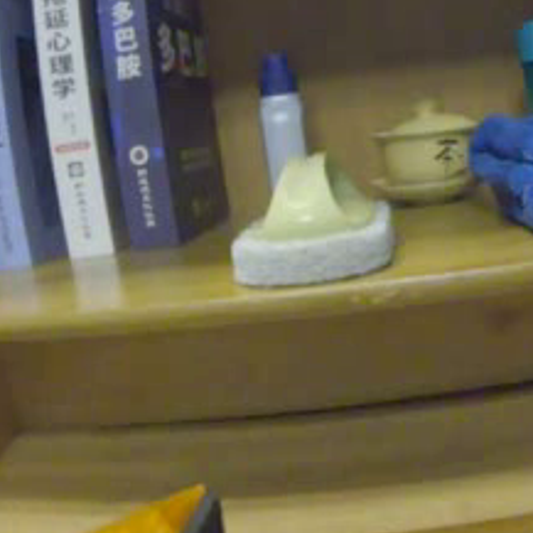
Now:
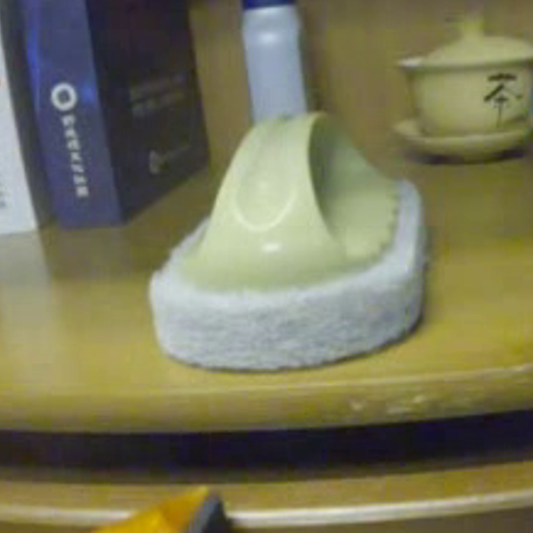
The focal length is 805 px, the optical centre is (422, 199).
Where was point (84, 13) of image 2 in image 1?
[155, 96]
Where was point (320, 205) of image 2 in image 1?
[333, 196]
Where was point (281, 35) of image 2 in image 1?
[288, 115]
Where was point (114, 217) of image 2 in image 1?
[173, 242]
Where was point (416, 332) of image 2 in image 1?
[389, 268]
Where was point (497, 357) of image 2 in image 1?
[433, 274]
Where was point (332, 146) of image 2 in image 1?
[336, 172]
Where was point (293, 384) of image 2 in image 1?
[321, 290]
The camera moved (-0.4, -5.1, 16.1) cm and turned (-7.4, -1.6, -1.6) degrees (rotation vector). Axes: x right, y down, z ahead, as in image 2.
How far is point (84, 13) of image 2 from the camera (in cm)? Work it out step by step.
Same point in image 1: (155, 96)
Lens distortion: too large to triangulate
Depth by eye ≈ 34.6 cm
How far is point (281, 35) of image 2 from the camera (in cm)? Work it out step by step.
Same point in image 1: (288, 115)
Lens distortion: too large to triangulate
Depth by eye ≈ 41.2 cm
